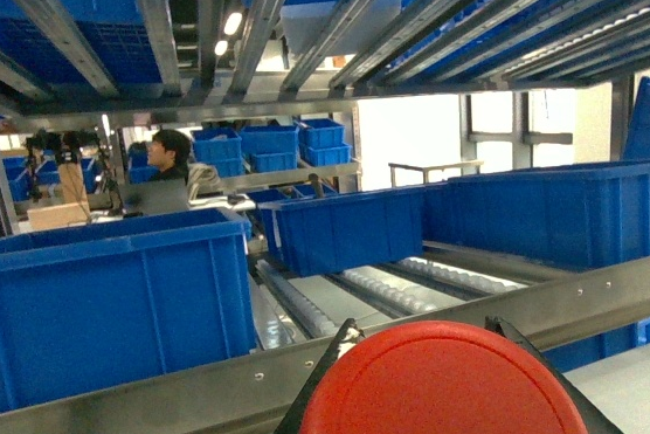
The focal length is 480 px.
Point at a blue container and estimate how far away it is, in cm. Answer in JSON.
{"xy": [333, 234], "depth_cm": 107.0}
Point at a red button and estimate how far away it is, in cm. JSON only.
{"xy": [437, 410], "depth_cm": 6.2}
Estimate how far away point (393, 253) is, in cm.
113.2
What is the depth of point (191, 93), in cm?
123.2
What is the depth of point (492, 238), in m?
1.01
